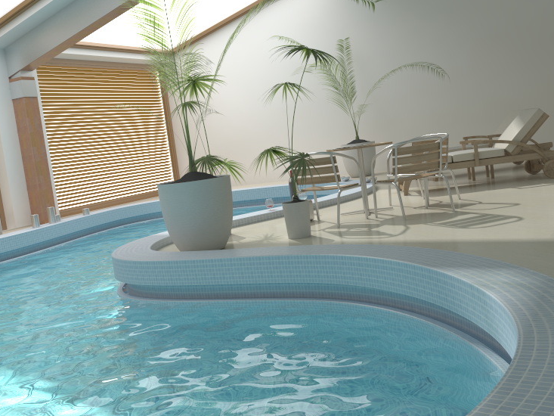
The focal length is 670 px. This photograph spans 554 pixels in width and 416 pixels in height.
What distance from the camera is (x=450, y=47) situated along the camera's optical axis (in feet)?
42.3

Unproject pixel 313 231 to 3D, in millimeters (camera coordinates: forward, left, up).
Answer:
(6331, -339, -224)

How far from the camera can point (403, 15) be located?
13169 millimetres

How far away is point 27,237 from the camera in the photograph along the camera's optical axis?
31.3 ft

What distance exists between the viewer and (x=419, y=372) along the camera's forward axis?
313 cm

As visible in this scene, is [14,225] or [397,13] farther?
[397,13]

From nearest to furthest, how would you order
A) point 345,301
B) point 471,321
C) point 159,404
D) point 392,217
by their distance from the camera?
point 159,404 < point 471,321 < point 345,301 < point 392,217

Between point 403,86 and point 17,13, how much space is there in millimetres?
7259

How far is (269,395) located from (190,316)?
1764 mm

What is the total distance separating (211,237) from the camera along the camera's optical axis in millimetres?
5782

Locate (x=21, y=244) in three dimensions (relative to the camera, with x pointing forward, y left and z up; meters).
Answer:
(9.40, 3.64, -0.52)

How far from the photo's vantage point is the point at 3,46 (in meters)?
11.1

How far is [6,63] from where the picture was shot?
1126 centimetres

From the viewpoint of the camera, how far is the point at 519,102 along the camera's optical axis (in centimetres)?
1249

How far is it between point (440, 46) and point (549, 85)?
210 cm

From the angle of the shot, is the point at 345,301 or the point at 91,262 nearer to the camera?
the point at 345,301

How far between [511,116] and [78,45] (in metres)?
7.93

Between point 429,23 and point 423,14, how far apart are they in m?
0.21

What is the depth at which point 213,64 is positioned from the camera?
15.2 m

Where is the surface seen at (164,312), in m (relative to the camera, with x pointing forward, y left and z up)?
(4.96, 0.84, -0.77)

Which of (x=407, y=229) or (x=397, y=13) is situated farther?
(x=397, y=13)

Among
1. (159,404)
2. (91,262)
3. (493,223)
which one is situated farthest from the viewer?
(91,262)

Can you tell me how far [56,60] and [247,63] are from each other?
418cm
